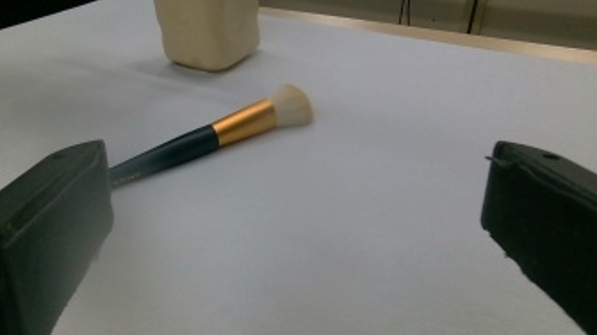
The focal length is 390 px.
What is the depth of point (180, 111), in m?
0.316
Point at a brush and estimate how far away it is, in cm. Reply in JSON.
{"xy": [284, 109], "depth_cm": 27.5}
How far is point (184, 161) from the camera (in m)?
0.253
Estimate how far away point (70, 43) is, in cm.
47.6
